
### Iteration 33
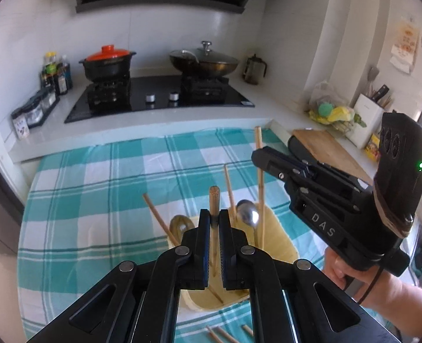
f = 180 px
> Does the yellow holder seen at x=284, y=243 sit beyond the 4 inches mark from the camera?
yes
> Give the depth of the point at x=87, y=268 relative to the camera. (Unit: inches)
9.7 inches
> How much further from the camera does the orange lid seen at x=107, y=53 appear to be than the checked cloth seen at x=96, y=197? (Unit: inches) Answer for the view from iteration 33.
5.2 inches

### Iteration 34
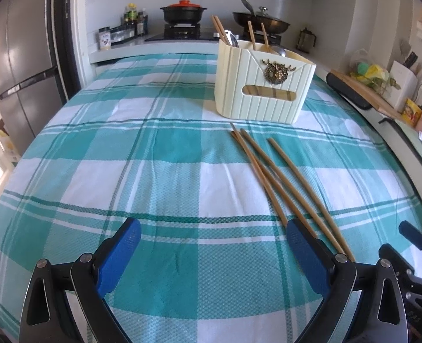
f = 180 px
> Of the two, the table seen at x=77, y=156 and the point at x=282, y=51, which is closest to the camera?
the table seen at x=77, y=156
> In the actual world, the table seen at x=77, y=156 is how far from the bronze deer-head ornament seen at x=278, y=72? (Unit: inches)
13.1 inches
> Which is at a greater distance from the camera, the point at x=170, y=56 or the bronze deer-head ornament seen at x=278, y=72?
the point at x=170, y=56
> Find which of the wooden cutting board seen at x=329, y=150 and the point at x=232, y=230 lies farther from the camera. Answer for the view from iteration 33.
the wooden cutting board seen at x=329, y=150
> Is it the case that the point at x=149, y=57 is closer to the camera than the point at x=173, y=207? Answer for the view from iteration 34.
no
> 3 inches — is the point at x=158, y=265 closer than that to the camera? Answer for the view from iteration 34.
no
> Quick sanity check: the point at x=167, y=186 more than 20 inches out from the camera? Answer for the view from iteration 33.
no
